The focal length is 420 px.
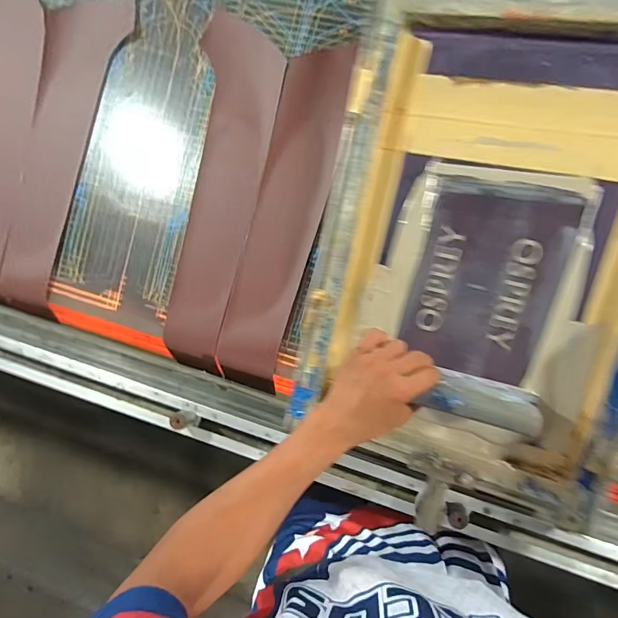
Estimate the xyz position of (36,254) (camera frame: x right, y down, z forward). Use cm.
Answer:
(-42.4, -7.7, 73.1)

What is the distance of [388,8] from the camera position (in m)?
0.521

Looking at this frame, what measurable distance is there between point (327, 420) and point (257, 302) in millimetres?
263

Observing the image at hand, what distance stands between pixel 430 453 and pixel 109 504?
4.624 feet

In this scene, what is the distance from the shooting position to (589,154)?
44.5cm

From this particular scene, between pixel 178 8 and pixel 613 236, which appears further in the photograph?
pixel 178 8

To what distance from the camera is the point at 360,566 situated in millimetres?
394

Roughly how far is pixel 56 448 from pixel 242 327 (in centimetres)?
135.6

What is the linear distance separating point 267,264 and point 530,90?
1.249 feet

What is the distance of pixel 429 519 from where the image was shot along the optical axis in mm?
470

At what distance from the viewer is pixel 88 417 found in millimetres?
1583

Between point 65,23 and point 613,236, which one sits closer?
point 613,236

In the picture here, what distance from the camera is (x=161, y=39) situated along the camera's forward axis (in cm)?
71.3

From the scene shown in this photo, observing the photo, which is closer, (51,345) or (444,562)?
(444,562)

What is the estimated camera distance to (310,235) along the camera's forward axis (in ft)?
2.011

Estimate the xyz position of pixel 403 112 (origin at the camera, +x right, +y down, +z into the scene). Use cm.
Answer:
(11.9, -23.1, 53.1)

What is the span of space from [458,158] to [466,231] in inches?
3.42

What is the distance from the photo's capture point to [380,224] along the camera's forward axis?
541 mm

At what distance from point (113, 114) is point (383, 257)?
1.567ft

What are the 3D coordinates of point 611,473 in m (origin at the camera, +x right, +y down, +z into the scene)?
(0.330, 0.178, 0.405)

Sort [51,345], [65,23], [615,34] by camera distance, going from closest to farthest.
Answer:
[615,34] → [51,345] → [65,23]

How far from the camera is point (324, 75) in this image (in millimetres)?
621

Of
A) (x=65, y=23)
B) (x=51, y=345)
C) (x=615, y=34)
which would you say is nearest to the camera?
(x=615, y=34)
